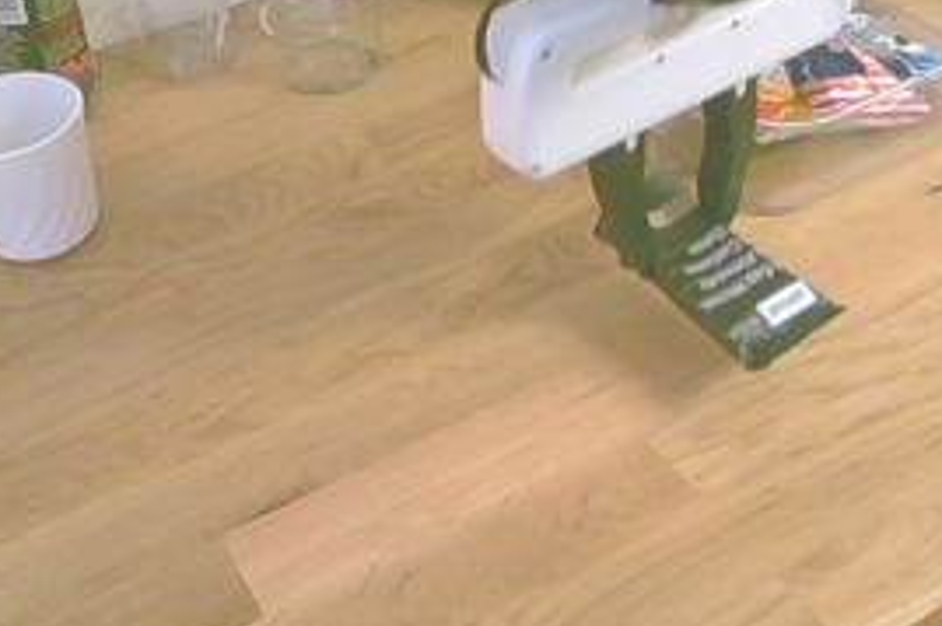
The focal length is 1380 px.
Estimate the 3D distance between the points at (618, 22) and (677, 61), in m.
0.047
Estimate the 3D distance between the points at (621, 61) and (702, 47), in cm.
4.5
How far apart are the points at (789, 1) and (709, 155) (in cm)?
9.2
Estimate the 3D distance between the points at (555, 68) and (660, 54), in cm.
6.0
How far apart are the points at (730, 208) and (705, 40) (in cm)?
11.4
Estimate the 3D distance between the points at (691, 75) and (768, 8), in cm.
5.0
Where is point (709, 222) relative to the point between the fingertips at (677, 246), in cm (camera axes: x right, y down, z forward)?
1.8, -1.2, 0.6
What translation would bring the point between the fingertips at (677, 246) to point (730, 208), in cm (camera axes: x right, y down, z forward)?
2.5, -2.0, -1.0
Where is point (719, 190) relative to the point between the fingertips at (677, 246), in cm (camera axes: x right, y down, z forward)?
1.9, -3.0, -1.4
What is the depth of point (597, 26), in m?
0.588
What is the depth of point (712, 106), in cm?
67.7
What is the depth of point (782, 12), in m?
0.648
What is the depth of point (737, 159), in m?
0.690
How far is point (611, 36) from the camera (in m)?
0.596
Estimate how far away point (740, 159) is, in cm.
69.1
